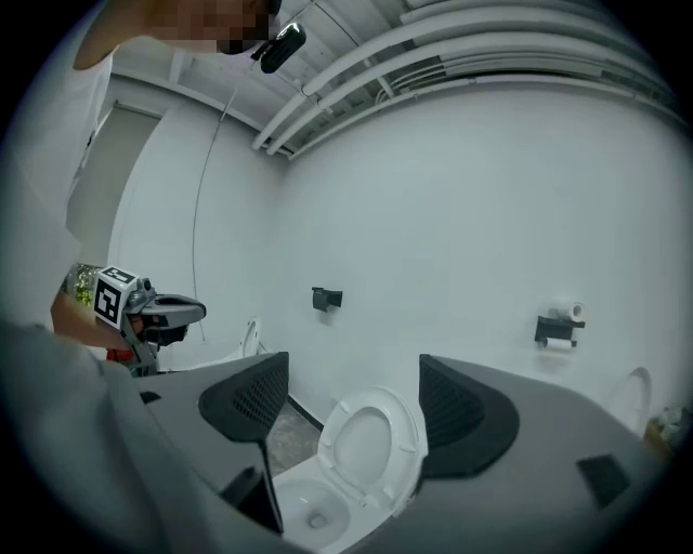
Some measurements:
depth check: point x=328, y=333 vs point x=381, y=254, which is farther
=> Probably point x=328, y=333.
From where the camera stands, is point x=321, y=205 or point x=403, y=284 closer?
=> Point x=403, y=284 is closest.
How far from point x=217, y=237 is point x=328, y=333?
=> Somewhere around 1.423 metres.
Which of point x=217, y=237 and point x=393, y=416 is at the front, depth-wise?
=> The nearer one is point x=393, y=416.
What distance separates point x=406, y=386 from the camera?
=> 0.679 metres.
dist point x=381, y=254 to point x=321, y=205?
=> Best guess: 0.725 metres.
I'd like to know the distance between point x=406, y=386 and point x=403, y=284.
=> Best guess: 0.511 metres.
